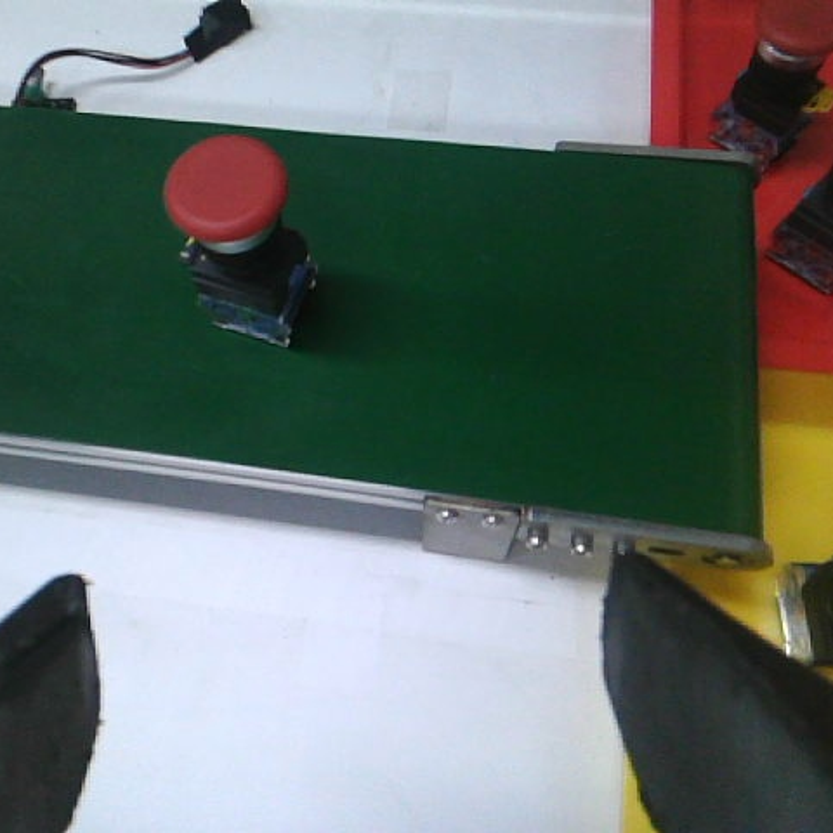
<question>Fingertips to the red button seen at (228,183): how far (meters)? A rough figure will do. Just the number.</question>
<answer>0.18</answer>
<question>Fingertips to the green conveyor belt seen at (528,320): how far (meters)? A rough figure will do. Just the number.</question>
<answer>0.22</answer>
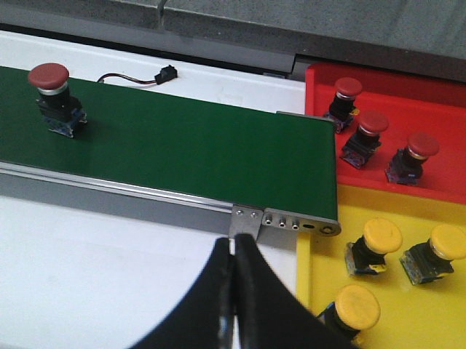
<question>Fingertips to the yellow button seen at (357,305): how far (meters)? A rough figure will do. Just the number.</question>
<answer>0.24</answer>
<question>Fingertips to the red button seen at (49,75): how far (meters)? A rough figure will do. Just the number.</question>
<answer>0.33</answer>
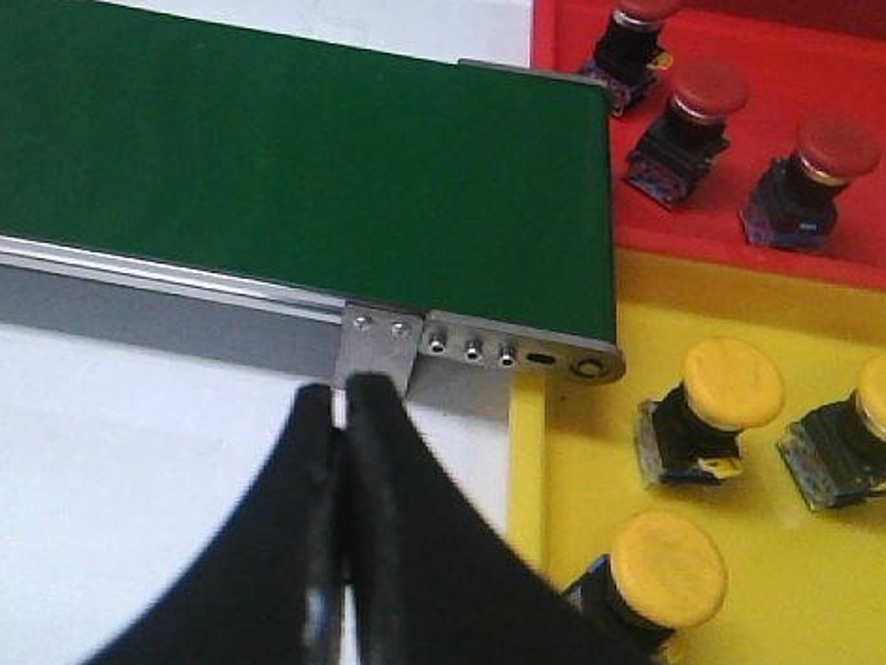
<question>Fingertips to the yellow button seen at (666,564): how far (meters)? A rough figure will do. Just the number.</question>
<answer>0.23</answer>
<question>Fingertips to the yellow tray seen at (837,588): how far (meters)? A rough figure will do. Just the number.</question>
<answer>0.36</answer>
